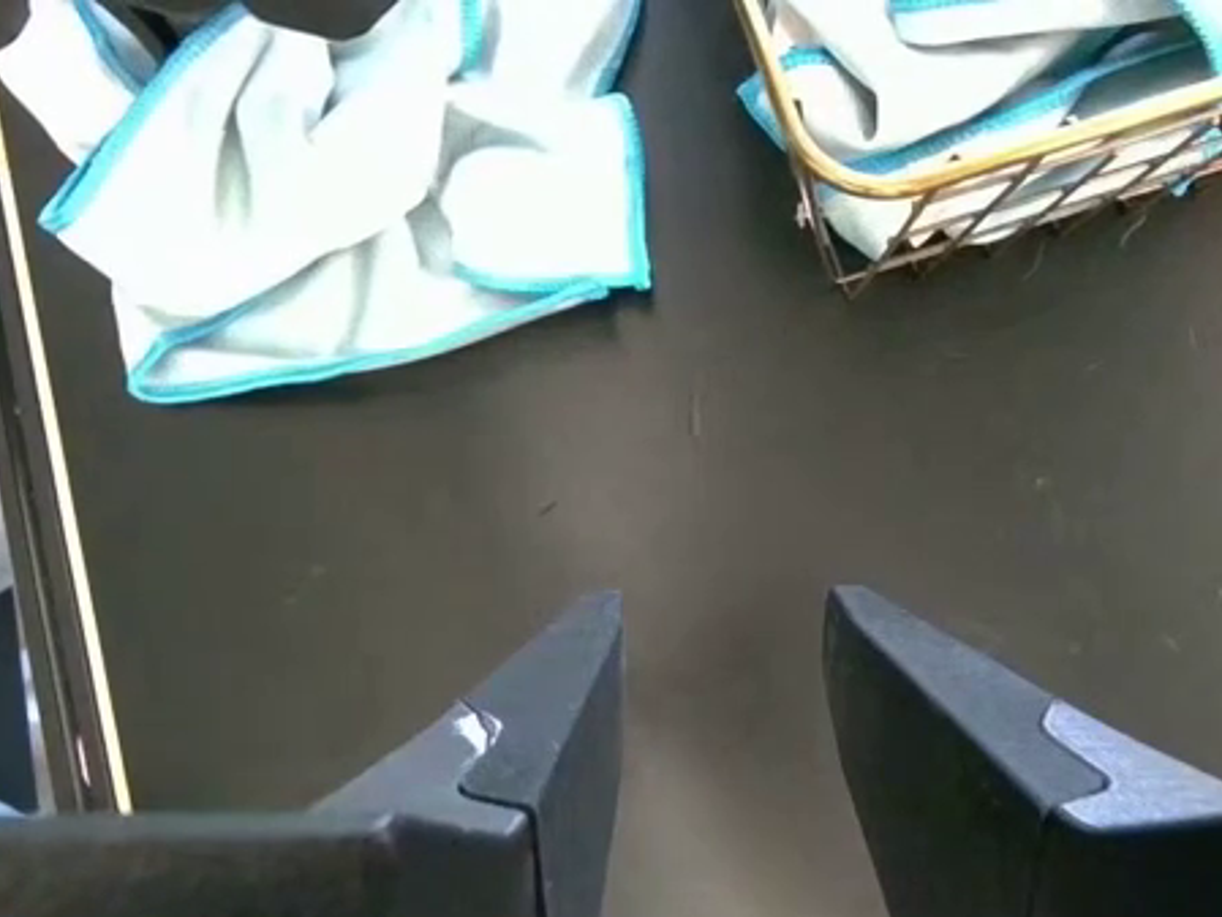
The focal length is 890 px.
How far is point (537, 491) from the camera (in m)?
0.31
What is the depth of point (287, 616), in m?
0.31
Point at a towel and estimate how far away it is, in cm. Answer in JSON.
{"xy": [344, 202], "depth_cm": 28.4}
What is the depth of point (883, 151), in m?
0.25
